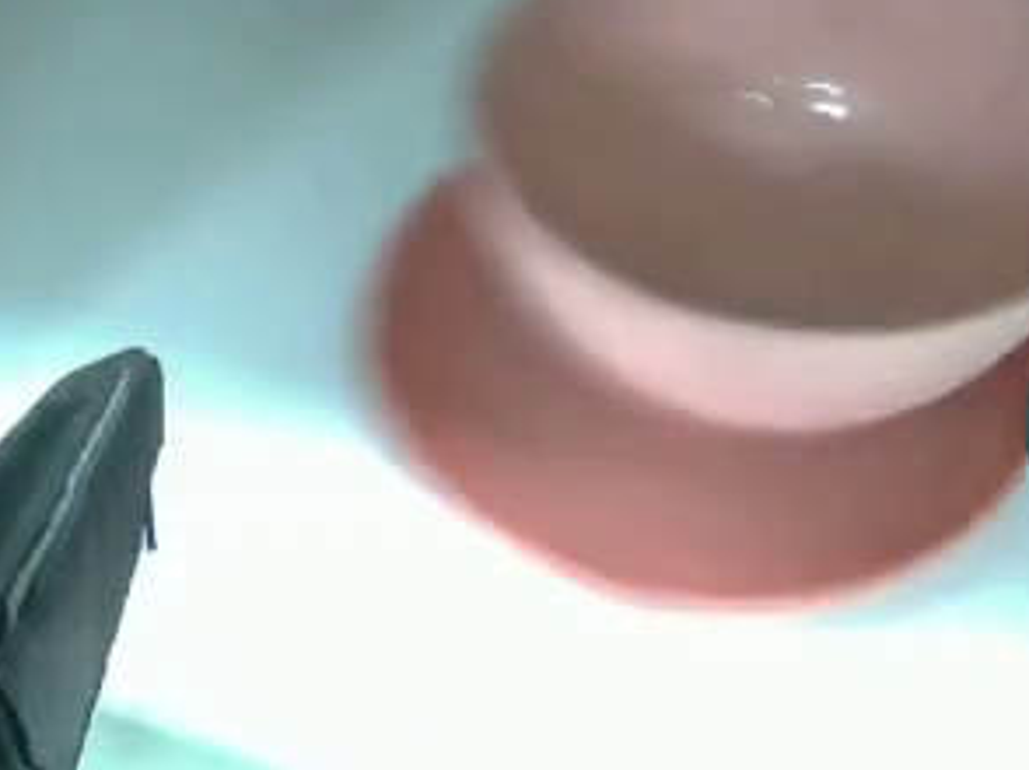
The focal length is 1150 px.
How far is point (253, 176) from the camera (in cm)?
38.1
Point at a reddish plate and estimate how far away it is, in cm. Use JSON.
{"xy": [673, 509], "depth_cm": 28.1}
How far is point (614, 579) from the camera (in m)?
0.270
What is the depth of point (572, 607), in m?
0.275
